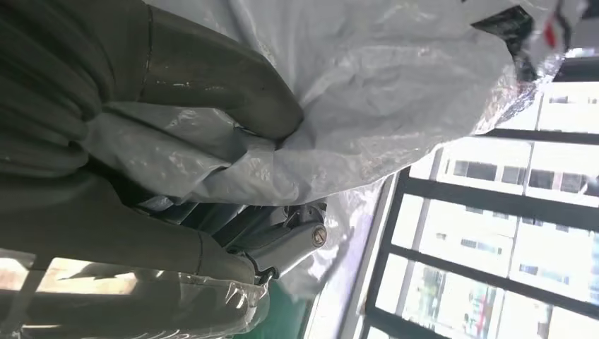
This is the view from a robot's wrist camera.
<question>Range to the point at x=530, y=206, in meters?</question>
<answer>2.03</answer>
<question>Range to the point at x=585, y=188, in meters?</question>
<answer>1.91</answer>
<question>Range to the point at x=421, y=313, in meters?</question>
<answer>2.19</answer>
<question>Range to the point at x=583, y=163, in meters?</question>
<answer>1.95</answer>
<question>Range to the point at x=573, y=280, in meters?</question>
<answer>1.79</answer>
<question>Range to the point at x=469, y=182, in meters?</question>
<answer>2.30</answer>
